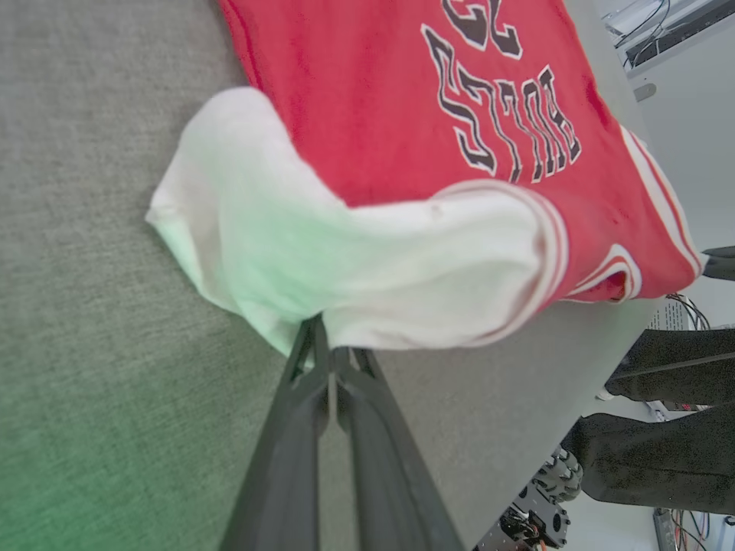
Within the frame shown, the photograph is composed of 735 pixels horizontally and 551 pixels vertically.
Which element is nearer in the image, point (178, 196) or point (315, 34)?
point (178, 196)

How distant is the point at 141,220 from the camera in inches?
3.79

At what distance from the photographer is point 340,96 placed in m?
0.139

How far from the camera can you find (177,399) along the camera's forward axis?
0.323 ft

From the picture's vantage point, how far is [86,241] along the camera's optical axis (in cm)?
8.9

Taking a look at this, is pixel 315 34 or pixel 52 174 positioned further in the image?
pixel 315 34

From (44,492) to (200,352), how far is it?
4.6 centimetres

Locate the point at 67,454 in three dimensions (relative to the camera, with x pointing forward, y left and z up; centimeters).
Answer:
(8.3, 7.1, -4.3)

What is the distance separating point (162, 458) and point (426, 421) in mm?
103

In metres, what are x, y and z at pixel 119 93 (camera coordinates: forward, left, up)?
(0.097, 0.069, 0.051)

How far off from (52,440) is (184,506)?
0.125 feet

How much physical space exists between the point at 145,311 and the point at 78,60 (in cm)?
7.1

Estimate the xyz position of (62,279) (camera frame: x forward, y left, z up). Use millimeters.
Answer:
(85, 74, -1)

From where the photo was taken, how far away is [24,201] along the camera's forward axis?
0.082 meters

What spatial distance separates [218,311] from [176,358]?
0.017 meters

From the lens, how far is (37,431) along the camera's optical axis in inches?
3.15

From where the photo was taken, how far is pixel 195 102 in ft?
0.355

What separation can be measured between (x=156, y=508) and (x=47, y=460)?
3.0 centimetres

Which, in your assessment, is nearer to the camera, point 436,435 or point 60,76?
point 60,76

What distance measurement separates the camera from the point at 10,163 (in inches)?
3.19

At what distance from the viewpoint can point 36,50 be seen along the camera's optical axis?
3.43 inches
